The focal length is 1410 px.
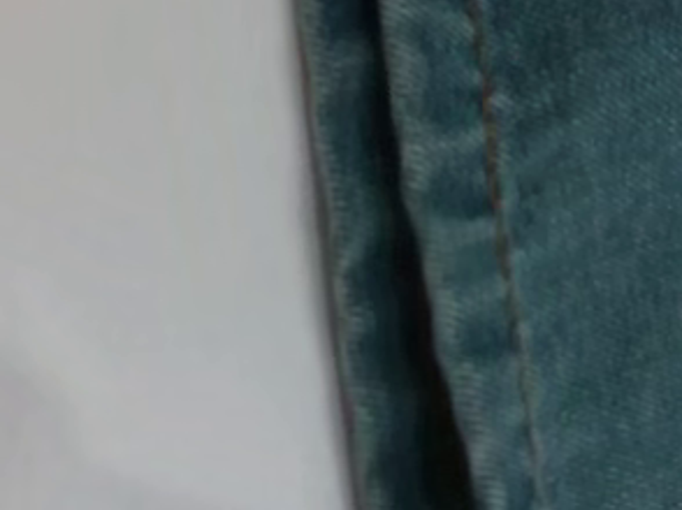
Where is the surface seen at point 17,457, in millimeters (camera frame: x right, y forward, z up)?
(-32, 141, -20)

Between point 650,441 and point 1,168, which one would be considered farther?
point 650,441

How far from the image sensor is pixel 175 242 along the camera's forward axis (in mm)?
153

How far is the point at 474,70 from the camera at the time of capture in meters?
0.177

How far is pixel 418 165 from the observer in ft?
0.563

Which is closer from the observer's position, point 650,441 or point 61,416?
point 61,416

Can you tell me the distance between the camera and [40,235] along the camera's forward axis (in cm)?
14.3

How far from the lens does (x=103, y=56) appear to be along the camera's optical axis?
0.147 m

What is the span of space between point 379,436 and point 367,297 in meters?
0.017

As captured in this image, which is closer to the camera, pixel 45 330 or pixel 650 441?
pixel 45 330

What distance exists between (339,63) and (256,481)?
0.161 feet

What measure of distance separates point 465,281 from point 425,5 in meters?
0.035

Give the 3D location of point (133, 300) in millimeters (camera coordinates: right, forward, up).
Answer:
(-22, 150, -5)

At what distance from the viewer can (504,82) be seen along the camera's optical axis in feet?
0.593

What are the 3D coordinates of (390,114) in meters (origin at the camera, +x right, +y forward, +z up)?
(0.006, 0.171, 0.017)

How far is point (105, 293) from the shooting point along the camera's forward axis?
148 mm

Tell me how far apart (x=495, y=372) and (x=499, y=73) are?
3.8 centimetres

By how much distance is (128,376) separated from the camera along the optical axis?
149 millimetres

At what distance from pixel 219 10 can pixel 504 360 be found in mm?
59

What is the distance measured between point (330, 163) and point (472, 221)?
0.075ft

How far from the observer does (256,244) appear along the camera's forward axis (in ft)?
0.524
